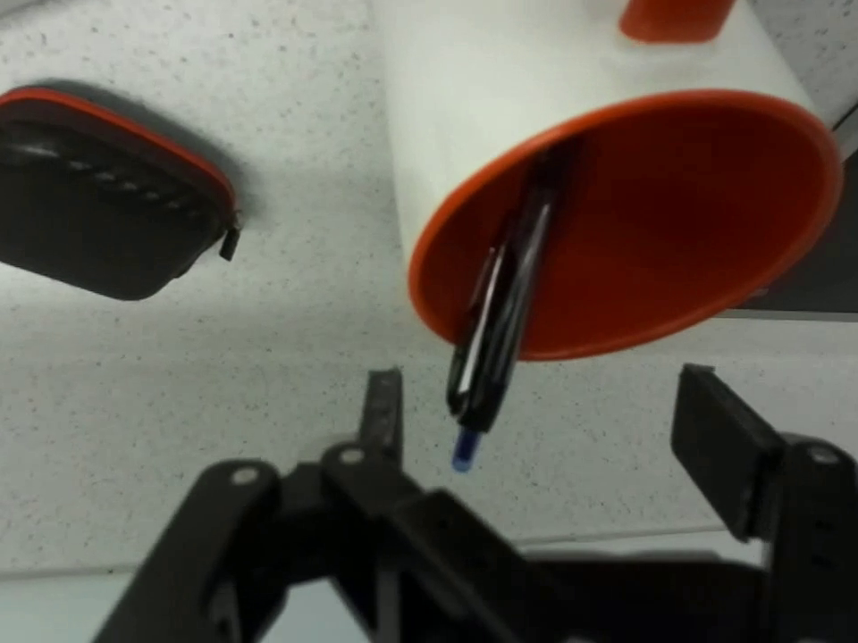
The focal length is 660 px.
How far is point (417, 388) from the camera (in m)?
0.35
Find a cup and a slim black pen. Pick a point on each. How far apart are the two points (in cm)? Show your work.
Cup: at (517, 80), depth ≈ 10.6 cm
Slim black pen: at (512, 326), depth ≈ 14.4 cm
Offset in the image plane ≈ 4.0 cm
Depth offset = 14.4 − 10.6 = 3.8 cm
Total distance = √(offset in the image plane² + depth offset²) = √(4.0² + 3.8²) = 5.5 cm
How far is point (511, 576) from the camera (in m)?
0.08
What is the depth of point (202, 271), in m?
0.28
